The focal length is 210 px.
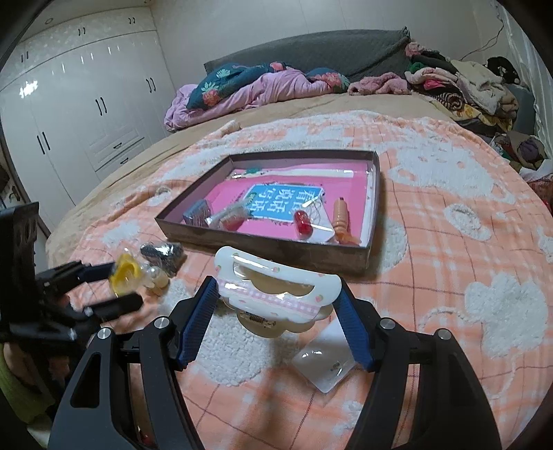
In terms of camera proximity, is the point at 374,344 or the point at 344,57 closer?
the point at 374,344

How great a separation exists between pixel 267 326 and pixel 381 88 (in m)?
1.504

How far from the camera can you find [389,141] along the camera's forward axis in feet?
1.397

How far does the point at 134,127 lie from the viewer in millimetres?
1921

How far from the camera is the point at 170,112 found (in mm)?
1478

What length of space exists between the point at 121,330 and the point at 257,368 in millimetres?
191

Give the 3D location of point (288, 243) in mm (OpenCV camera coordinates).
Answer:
(13, 15, 198)

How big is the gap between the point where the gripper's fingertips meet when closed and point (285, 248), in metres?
0.077

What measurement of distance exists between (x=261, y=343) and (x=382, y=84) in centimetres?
155.8

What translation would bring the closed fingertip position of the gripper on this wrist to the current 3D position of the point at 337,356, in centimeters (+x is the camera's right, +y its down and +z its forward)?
(4.7, 6.2, 0.7)

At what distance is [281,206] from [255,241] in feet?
0.333

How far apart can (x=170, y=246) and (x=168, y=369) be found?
237mm

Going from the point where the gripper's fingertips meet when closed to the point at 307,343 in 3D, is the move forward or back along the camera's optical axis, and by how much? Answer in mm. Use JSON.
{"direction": "forward", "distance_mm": 29}

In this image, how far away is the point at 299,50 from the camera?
1.479 metres

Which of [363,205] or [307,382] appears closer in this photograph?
[307,382]

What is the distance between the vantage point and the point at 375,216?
198 mm

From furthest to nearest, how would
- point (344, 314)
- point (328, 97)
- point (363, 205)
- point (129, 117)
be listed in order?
point (129, 117), point (328, 97), point (363, 205), point (344, 314)

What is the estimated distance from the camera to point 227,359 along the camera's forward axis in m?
0.161

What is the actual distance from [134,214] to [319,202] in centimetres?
43.5

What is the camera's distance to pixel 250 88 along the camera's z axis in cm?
130.1

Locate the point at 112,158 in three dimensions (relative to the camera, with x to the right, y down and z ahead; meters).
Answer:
(-1.798, -0.769, 1.744)

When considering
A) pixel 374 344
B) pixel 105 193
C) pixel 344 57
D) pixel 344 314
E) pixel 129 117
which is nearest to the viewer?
pixel 374 344

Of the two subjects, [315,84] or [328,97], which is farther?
[315,84]

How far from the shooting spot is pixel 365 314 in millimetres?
82

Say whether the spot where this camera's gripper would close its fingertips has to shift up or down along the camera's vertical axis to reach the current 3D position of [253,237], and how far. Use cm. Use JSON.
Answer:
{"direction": "up", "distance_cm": 2.6}

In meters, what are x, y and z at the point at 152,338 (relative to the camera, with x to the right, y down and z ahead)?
(-0.046, 0.042, 0.062)

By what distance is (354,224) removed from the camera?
245 mm
